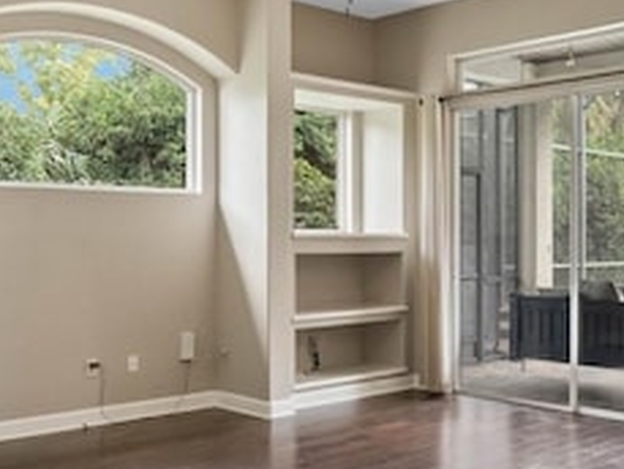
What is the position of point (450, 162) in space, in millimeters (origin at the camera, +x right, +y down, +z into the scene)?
(1156, -586, 7081)

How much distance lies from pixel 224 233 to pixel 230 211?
0.17 m

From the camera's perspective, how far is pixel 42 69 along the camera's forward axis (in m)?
5.97

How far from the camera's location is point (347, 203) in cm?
765

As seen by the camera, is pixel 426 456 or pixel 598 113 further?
pixel 598 113

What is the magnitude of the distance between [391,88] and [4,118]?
127 inches

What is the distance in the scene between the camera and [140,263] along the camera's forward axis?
6.25 m

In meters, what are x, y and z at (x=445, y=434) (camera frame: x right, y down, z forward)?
(0.89, 1.32, 5.63)

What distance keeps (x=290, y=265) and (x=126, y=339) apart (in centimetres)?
125

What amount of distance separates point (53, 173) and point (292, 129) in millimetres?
1731

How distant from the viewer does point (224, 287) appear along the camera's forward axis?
6604 millimetres

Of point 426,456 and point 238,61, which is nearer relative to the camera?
point 426,456

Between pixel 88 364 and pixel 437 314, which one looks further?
pixel 437 314

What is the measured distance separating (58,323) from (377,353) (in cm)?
282

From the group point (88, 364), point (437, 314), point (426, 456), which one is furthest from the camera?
point (437, 314)

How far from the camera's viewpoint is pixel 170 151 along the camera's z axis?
6589 mm

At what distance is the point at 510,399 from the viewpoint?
21.9 ft

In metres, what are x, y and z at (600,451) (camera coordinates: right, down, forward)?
(1.76, 1.32, 5.11)

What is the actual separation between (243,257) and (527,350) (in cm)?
232

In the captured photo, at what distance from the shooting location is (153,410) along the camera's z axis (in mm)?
6308

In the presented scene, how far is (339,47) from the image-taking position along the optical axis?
24.6 feet

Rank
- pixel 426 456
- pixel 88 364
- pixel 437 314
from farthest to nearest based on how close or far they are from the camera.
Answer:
pixel 437 314, pixel 88 364, pixel 426 456

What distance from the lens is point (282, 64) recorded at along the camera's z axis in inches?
250
